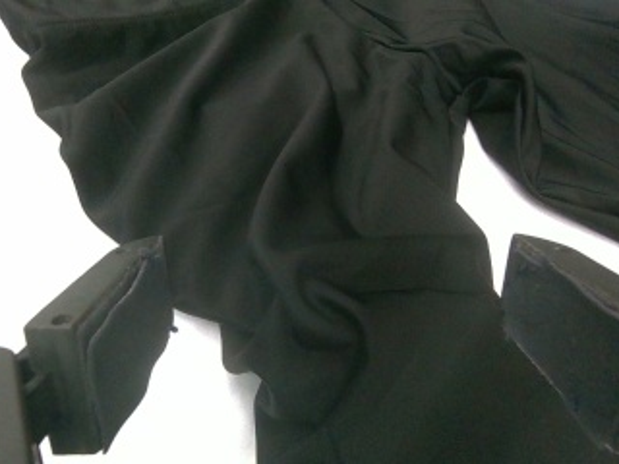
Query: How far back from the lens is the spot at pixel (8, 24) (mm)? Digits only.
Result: 226
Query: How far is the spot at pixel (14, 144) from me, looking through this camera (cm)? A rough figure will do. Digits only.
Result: 19
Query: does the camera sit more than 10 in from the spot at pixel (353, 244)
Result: No
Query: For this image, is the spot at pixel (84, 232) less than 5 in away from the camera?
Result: No
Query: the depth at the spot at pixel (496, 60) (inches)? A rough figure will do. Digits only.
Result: 9
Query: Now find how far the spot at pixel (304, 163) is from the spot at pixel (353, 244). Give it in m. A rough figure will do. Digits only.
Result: 0.04
